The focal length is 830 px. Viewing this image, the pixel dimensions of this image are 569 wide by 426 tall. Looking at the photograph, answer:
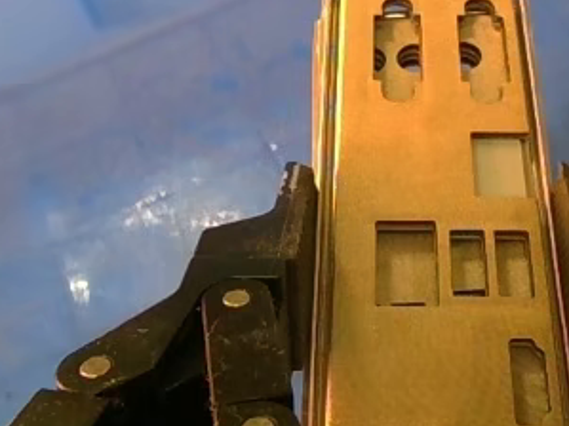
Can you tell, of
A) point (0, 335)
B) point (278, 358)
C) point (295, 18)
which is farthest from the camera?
point (295, 18)

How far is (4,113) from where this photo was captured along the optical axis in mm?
267

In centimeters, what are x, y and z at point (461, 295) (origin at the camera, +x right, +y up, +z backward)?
(3.2, -1.5, -14.7)

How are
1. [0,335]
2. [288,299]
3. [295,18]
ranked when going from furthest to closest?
[295,18], [0,335], [288,299]

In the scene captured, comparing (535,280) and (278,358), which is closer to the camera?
(278,358)

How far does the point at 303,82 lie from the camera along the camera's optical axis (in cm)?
24.9

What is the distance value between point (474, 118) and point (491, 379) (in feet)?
0.183

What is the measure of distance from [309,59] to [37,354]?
113 mm

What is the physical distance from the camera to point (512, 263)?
151mm

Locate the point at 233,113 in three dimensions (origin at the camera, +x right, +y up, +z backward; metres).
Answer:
(-0.014, 0.030, -0.247)

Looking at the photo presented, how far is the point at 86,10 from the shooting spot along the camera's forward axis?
0.869 feet

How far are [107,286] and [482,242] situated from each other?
0.353 feet

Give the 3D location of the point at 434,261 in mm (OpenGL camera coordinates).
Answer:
(28, -9, -153)

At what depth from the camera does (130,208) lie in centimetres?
23.5

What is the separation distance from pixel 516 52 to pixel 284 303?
3.32 inches

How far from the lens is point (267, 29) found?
265 mm

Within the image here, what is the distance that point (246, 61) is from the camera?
0.848 feet

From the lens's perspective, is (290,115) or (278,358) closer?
(278,358)

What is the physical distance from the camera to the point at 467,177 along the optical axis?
0.160 meters

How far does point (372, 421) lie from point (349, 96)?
0.227ft

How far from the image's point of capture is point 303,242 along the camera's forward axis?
141 mm
